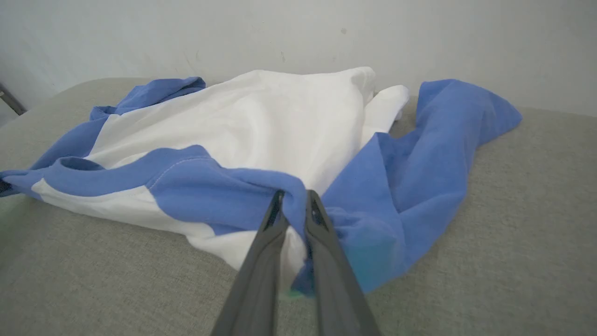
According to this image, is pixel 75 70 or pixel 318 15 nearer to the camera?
pixel 318 15

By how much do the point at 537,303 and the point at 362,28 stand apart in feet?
1.426

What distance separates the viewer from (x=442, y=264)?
14.1 centimetres

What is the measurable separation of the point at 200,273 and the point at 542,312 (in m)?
0.205

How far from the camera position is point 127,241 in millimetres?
198

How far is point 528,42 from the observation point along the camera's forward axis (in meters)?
0.318

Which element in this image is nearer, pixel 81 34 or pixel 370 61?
pixel 370 61

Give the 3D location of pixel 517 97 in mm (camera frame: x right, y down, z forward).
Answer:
(363, -148, 367)

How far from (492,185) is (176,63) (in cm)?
70.1

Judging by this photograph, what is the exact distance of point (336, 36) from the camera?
41.4 centimetres

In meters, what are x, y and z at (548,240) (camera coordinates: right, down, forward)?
(0.158, 0.034, 0.138)

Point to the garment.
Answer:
(261, 121)

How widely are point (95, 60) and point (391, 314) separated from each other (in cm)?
98.2

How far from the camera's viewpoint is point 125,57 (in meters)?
0.634

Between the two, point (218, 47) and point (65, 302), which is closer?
point (65, 302)

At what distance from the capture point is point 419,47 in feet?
1.237

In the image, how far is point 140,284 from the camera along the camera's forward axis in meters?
0.166

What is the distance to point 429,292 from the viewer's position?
13.1 centimetres
